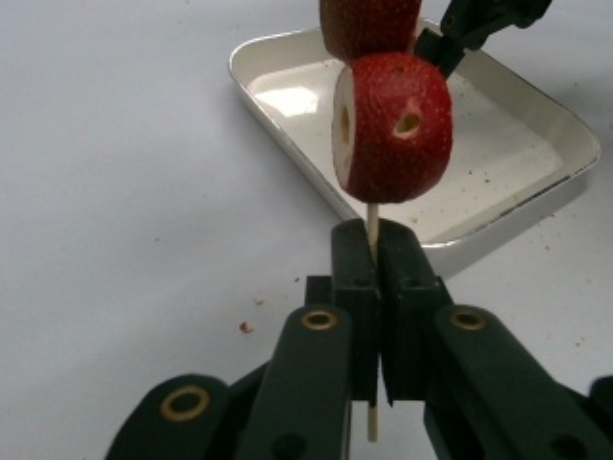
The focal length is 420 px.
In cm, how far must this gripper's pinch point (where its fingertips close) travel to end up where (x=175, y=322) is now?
6.7

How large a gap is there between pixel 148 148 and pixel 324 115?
8.6cm

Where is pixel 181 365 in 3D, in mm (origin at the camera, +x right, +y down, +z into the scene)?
(-38, 41, 129)

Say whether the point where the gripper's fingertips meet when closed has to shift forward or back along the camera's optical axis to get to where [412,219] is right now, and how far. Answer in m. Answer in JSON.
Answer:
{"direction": "forward", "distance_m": 0.061}

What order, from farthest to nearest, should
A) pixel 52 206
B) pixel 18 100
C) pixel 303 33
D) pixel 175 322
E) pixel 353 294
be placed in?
pixel 303 33, pixel 18 100, pixel 52 206, pixel 175 322, pixel 353 294

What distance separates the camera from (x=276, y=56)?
0.746ft

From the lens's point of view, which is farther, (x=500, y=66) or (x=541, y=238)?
(x=500, y=66)

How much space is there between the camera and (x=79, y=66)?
218 millimetres

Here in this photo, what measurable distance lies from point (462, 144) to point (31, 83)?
8.41 inches

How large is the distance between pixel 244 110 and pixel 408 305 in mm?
165

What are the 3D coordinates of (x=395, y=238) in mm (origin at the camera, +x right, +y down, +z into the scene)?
(19, 2, 89)

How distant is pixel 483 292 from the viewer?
15.8 cm

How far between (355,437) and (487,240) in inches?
3.97

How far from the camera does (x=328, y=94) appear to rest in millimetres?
224

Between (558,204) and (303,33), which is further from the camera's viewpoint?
(303,33)

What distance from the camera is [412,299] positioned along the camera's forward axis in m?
0.071

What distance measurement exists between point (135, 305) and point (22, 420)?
0.136 ft

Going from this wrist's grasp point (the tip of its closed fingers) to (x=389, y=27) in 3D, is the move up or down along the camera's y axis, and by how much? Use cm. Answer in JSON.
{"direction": "up", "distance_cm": 4.7}

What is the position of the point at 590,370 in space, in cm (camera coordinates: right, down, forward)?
(10.1, 5.0, 14.2)

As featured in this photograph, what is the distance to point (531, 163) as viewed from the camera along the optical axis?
20.8 centimetres

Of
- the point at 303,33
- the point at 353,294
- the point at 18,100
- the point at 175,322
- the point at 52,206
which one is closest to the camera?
the point at 353,294

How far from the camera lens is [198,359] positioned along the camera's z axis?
0.429 ft

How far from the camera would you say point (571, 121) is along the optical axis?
0.695 ft

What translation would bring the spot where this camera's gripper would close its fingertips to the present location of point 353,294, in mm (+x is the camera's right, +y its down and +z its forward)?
(-7, 4, -39)

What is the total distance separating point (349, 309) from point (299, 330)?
0.013 m

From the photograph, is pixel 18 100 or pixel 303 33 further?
pixel 303 33

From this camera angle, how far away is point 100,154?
181mm
